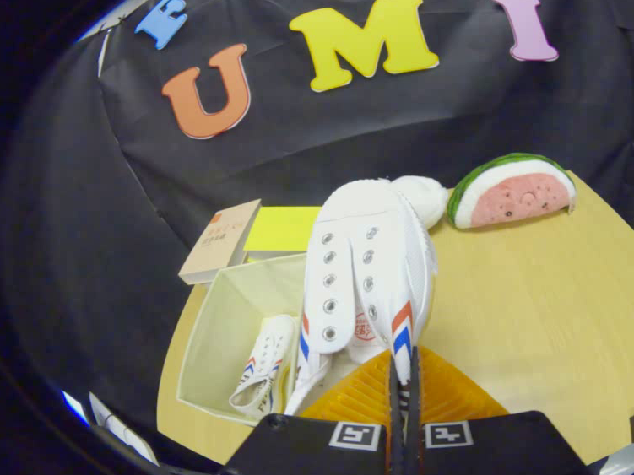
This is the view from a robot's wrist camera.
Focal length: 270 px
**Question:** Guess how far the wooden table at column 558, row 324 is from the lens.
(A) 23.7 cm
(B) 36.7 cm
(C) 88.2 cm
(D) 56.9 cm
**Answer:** A

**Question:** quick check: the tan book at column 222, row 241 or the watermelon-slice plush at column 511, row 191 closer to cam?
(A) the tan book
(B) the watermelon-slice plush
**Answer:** B

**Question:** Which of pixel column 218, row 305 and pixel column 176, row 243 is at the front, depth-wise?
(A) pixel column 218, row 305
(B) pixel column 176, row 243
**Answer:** A

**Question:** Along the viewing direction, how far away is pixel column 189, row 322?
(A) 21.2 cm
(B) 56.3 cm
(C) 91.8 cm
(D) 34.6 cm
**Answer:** B

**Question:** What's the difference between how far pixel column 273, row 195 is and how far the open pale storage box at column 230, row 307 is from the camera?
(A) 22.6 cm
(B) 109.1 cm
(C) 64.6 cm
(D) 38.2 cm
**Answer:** D

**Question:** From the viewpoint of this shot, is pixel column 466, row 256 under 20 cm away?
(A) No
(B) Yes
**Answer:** A

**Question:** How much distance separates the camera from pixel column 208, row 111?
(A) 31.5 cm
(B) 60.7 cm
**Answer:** B

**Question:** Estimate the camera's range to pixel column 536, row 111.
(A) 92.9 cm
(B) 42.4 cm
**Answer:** B

